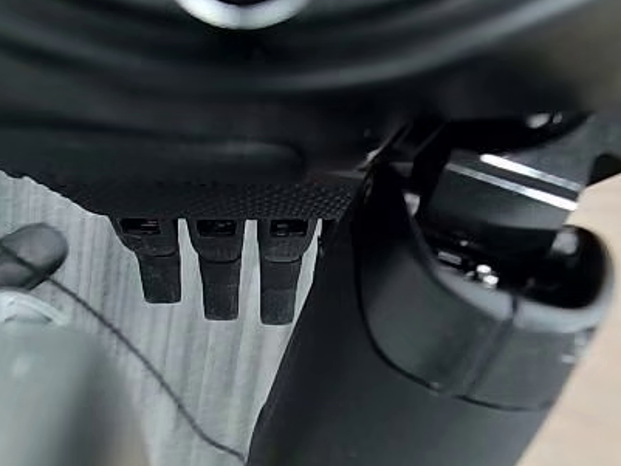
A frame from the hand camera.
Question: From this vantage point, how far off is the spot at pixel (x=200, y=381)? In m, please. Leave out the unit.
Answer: 0.709

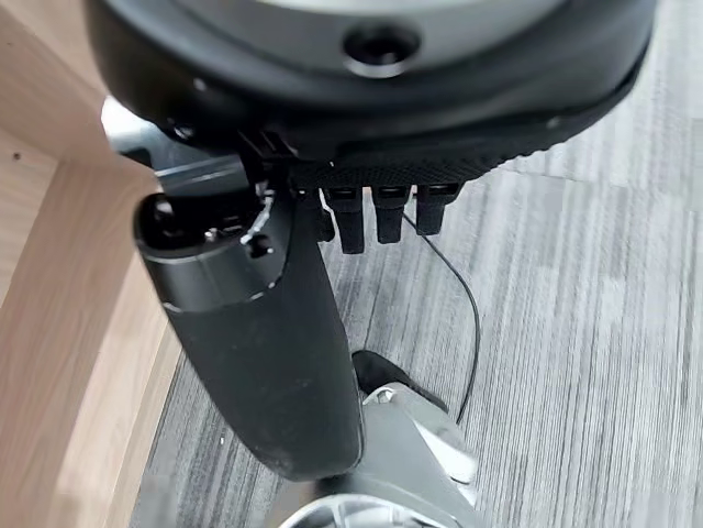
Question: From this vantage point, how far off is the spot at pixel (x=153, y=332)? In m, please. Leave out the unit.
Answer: 0.540

